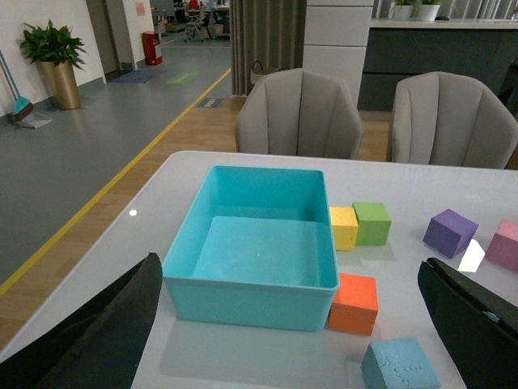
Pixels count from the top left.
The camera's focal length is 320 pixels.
1. By how much, and which way, is the block near column 394, row 364 off to the side of the gripper, in centimeters? Just the number. Use signs: + is right.
+14.5
2. Robot, how far up or down in your own frame do you need to shift to line up with the block near column 394, row 364, in centimeters? Just the number. Use signs: + is up.
-27.4
3. If we only count the gripper's forward direction, how far is the block near column 394, row 364 from the fingertips, in centimeters? Just the number.
14.3
